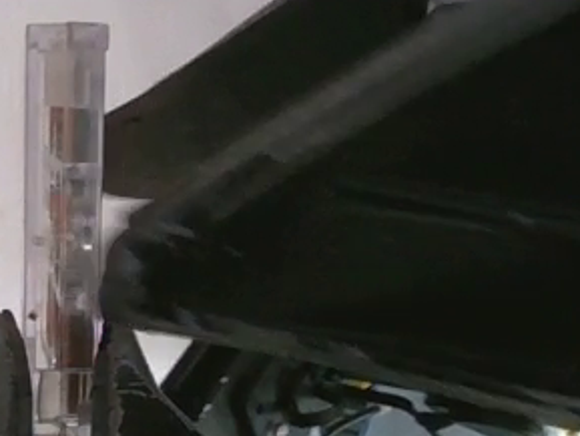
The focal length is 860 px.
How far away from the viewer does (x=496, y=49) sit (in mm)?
121

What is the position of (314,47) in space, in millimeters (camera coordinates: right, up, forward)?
(4, 38, 202)

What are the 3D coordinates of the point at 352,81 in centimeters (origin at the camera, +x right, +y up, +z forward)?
(0.8, 1.8, 12.3)

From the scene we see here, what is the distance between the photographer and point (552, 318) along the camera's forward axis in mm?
129

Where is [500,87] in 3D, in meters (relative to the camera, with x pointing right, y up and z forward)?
(0.026, 0.017, 0.122)

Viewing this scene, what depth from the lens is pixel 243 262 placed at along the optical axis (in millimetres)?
121

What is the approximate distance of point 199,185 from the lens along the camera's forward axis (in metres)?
0.120

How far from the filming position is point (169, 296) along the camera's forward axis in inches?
4.72

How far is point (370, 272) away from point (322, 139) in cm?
2.0

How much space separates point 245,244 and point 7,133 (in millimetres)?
202

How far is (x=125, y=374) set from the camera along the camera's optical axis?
110 mm

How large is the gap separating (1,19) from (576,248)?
8.87 inches

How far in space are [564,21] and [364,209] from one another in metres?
0.034

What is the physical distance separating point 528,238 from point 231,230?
0.040 m

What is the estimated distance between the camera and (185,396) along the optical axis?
408 millimetres

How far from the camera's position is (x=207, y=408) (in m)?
0.422

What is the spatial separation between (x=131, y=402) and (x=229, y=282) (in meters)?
0.027

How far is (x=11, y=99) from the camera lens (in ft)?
0.976
